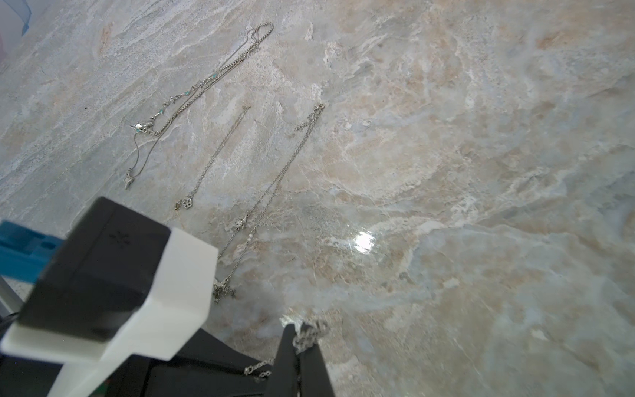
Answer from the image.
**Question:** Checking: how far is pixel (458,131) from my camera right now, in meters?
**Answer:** About 0.217 meters from the camera.

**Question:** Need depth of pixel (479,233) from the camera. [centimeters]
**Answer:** I'd estimate 19.2 centimeters.

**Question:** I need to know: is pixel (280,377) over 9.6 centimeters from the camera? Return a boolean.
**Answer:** False

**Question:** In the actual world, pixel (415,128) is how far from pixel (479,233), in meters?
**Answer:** Around 0.094 meters.

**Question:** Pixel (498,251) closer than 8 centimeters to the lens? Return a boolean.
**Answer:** False

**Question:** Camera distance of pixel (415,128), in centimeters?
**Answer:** 22.4 centimeters from the camera.

